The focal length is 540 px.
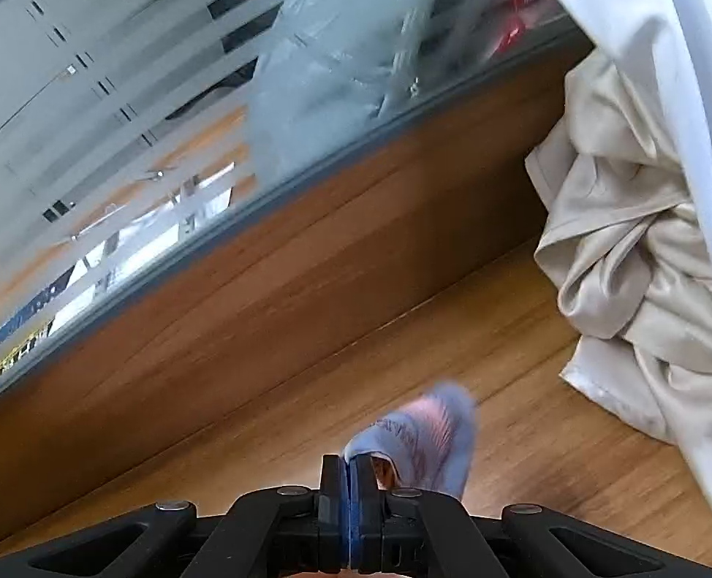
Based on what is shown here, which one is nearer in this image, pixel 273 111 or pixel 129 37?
pixel 129 37

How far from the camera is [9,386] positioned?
0.330m

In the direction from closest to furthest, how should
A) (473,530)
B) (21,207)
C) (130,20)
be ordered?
(473,530)
(130,20)
(21,207)

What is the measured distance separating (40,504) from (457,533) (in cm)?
48.3

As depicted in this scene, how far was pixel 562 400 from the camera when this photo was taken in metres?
0.301

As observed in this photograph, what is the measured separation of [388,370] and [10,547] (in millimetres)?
423

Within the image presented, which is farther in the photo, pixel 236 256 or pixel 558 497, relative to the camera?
pixel 236 256

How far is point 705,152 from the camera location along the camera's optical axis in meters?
0.187

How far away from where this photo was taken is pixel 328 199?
12.61 inches

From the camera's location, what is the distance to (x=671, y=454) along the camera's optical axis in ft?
0.817

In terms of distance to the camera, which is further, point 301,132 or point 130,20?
point 301,132

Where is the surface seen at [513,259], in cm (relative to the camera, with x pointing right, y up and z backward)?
(11.3, 2.3, -38.3)

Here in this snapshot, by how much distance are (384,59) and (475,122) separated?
0.219 feet

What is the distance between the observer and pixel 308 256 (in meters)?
0.342

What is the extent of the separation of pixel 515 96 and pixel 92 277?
0.280m

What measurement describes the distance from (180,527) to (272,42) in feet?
0.842

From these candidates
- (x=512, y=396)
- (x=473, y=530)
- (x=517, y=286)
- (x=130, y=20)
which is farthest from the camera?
(x=517, y=286)

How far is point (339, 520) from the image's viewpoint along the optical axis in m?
0.094

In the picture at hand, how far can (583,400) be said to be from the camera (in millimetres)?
294

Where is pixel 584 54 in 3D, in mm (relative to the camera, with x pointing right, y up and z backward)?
(141, 150, -300)

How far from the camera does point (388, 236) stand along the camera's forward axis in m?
0.349

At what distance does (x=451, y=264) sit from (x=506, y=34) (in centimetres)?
16.1

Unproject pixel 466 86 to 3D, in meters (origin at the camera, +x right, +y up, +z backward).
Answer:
(0.065, 0.120, -0.304)
